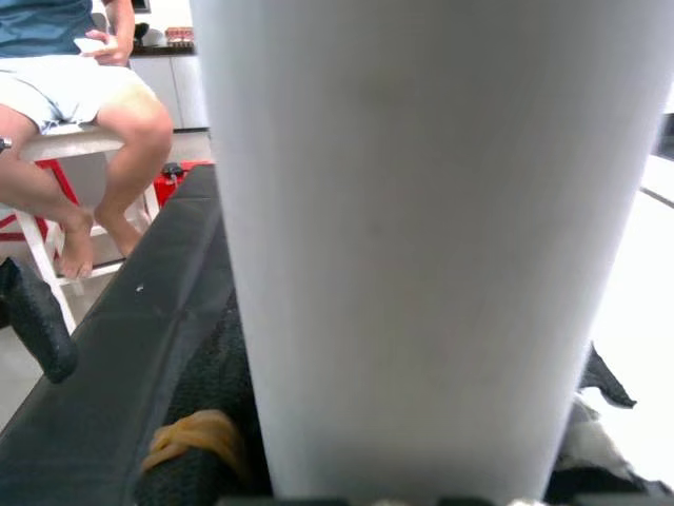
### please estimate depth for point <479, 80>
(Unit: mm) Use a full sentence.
The estimated depth of point <479, 80> from the camera is 37mm.

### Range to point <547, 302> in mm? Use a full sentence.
The z-distance from the camera to point <547, 302> is 48mm.

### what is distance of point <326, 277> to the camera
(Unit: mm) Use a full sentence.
From where the picture was taken, point <326, 277> is about 48mm away.

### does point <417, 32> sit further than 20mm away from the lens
yep

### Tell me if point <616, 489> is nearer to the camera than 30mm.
nope

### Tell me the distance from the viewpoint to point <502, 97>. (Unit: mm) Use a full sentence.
Looking through the camera, point <502, 97> is about 38mm away.

